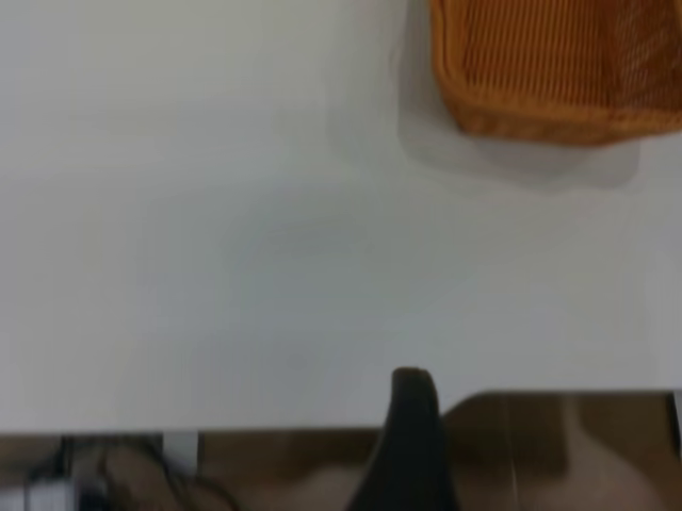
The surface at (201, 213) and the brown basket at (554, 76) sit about 32.0 cm from each other.
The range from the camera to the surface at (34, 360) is 44.9 cm.
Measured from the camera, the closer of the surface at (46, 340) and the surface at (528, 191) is the surface at (46, 340).
